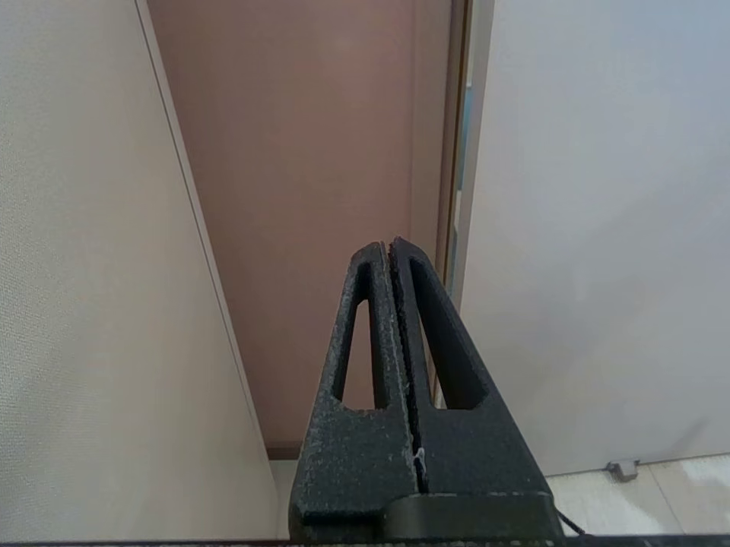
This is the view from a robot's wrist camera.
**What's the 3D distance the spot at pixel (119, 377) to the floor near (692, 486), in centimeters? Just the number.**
91.8

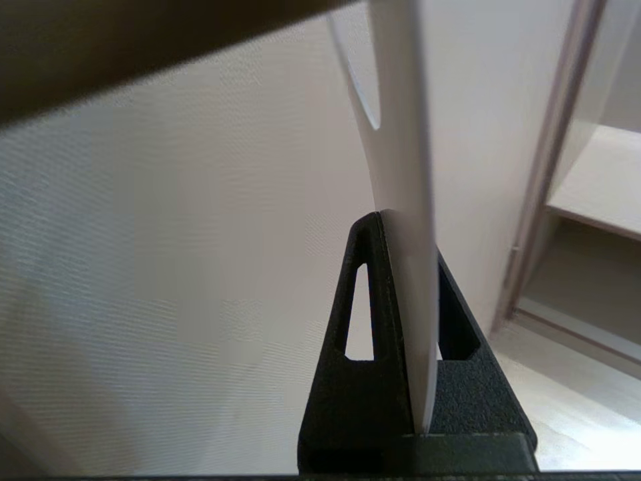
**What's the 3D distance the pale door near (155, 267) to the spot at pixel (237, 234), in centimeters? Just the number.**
4.2

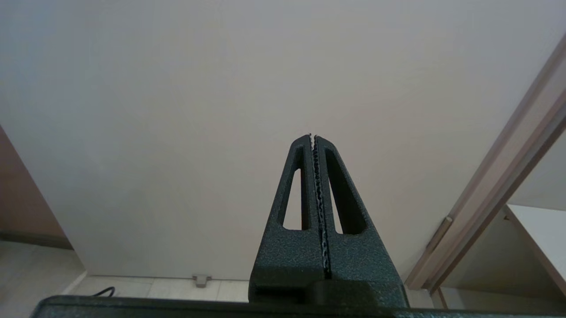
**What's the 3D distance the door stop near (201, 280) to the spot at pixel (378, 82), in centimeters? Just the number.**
69.2

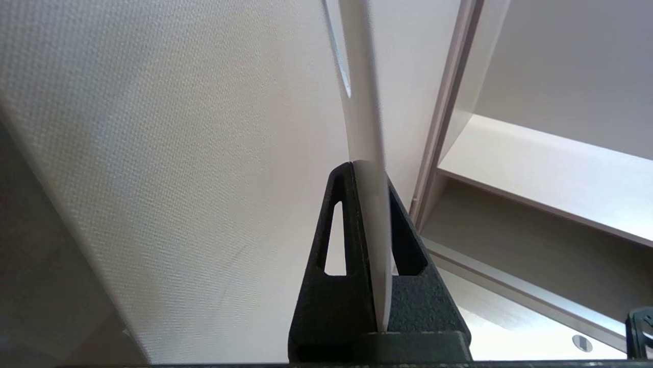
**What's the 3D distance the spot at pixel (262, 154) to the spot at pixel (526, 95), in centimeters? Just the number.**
119.4

